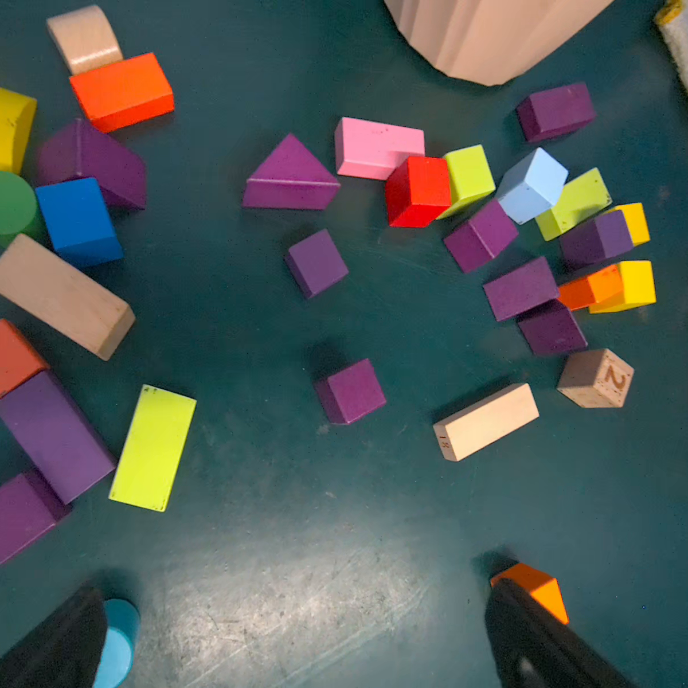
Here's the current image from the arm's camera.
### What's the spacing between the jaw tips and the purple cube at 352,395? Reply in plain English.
From the fingertips, the distance to the purple cube at 352,395 comes to 138 millimetres.

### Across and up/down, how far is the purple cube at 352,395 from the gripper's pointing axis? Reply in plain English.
To center the purple cube at 352,395 on the tool axis, the gripper moves 34 millimetres to the right and 23 millimetres down.

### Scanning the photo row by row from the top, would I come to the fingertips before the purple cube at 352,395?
No.

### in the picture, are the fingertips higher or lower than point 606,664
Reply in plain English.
The fingertips are higher in the picture.

